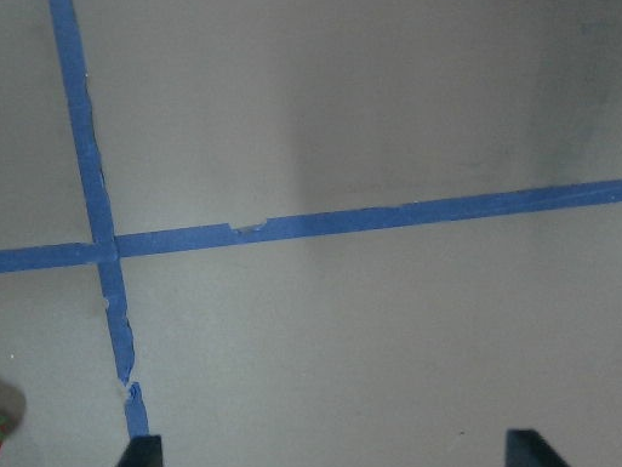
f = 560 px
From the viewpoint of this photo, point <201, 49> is 8.8 in away.
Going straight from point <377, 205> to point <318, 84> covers 2.2 in.
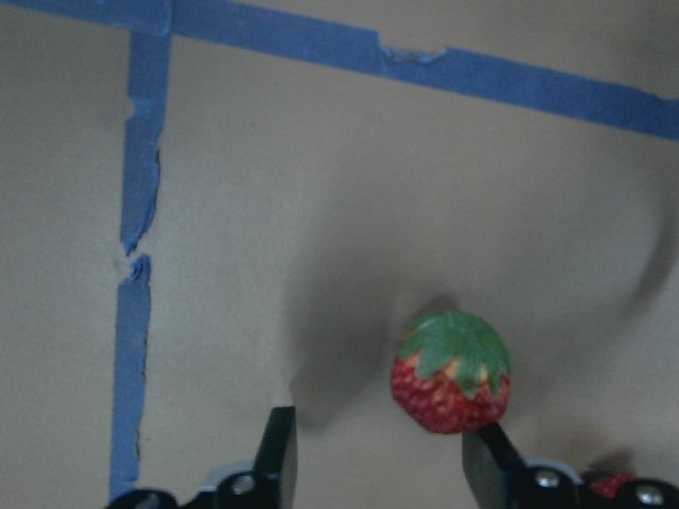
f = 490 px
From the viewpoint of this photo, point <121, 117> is 5.0 in away.
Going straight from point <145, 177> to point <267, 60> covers 1.8 in.
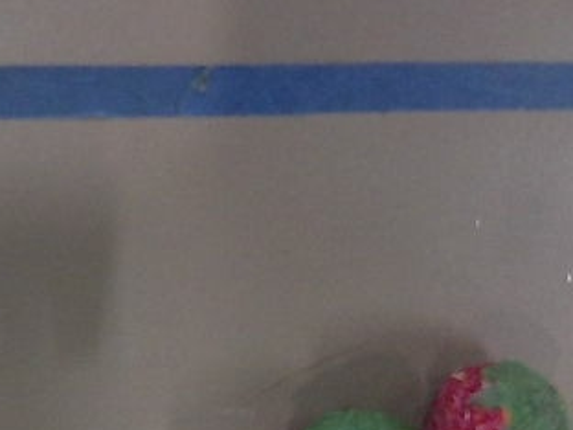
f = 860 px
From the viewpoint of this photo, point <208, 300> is 7.1 in away.
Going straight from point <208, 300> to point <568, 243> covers 3.3 in.
